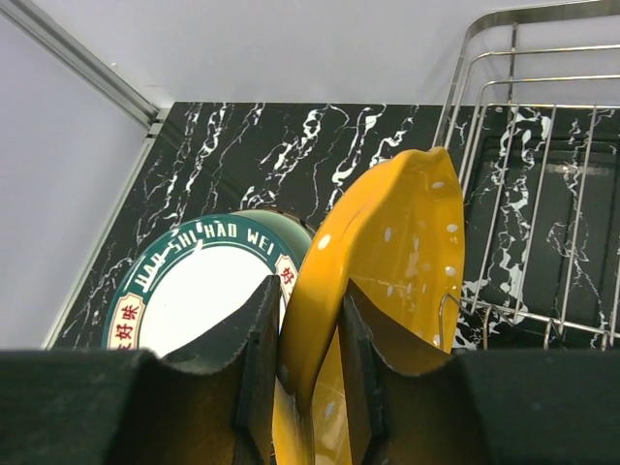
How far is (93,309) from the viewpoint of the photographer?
50.5 centimetres

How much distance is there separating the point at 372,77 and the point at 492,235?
0.685 ft

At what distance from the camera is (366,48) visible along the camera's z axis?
372 mm

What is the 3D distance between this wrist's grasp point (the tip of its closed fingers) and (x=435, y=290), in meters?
0.11

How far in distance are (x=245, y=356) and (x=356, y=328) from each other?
30mm

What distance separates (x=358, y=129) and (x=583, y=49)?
0.719 ft

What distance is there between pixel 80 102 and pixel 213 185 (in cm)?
26.4

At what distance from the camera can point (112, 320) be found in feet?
1.14

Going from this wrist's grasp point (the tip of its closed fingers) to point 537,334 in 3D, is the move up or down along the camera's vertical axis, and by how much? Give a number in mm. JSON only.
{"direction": "down", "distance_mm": 58}

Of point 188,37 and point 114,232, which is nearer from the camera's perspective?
point 188,37

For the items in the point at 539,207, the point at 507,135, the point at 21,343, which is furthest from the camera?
the point at 21,343

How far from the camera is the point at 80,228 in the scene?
1.977 feet

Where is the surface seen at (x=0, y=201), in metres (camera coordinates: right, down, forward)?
(-0.421, -0.048, 0.504)

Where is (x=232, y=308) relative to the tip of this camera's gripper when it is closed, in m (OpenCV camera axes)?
(-0.069, 0.043, 0.182)

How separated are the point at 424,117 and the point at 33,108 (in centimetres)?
51.8

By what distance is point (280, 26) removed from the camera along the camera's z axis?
38.1cm

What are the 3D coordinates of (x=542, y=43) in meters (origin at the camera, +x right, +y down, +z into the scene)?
(0.182, -0.155, 0.300)

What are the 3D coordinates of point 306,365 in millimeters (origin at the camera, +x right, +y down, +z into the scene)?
(-2, 39, 116)

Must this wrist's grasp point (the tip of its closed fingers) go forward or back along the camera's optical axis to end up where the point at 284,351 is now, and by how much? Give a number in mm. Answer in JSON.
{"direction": "back", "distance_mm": 28}

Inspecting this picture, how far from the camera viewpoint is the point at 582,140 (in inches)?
13.32

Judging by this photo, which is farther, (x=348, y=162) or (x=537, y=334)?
(x=348, y=162)

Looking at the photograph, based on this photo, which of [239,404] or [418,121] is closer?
[239,404]

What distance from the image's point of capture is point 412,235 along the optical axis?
198 millimetres

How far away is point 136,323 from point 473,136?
0.38 meters

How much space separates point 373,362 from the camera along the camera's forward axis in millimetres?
72

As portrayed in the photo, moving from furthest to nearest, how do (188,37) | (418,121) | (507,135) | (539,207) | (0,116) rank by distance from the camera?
(0,116), (188,37), (418,121), (507,135), (539,207)

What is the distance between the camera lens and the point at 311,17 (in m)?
0.36
